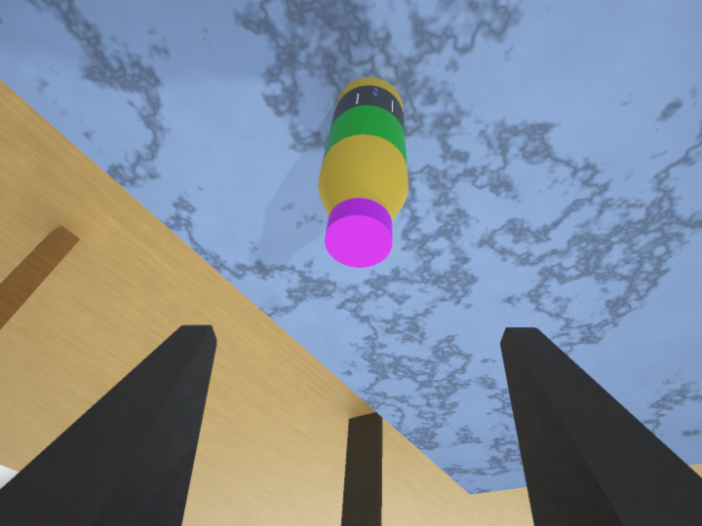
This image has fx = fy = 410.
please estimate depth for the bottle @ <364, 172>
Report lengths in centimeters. Approx. 18.9 cm.
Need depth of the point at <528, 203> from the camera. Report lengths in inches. Approx. 12.8 in.
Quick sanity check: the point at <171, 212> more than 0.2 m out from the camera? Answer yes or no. Yes.
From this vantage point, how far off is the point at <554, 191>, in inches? Approx. 12.5 in.
